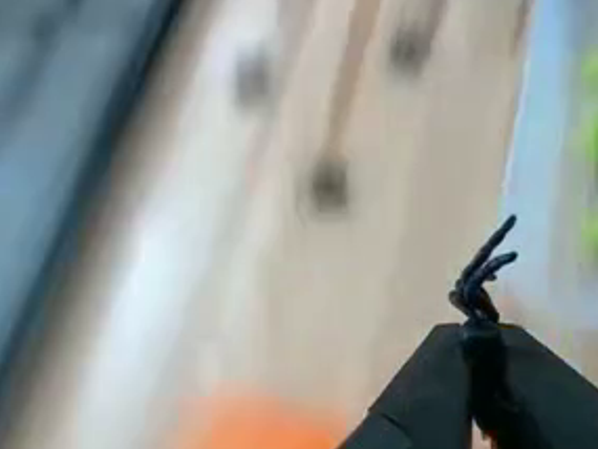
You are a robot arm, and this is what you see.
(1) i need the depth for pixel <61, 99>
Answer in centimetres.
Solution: Roughly 186.7cm
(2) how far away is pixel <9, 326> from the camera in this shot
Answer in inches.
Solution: Roughly 15.3in
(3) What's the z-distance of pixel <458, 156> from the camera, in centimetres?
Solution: Roughly 34.1cm
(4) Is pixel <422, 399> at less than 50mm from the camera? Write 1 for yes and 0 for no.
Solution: 0
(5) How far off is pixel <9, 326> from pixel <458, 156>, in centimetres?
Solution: Roughly 25.3cm
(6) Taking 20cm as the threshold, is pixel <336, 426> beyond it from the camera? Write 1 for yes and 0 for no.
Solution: 1
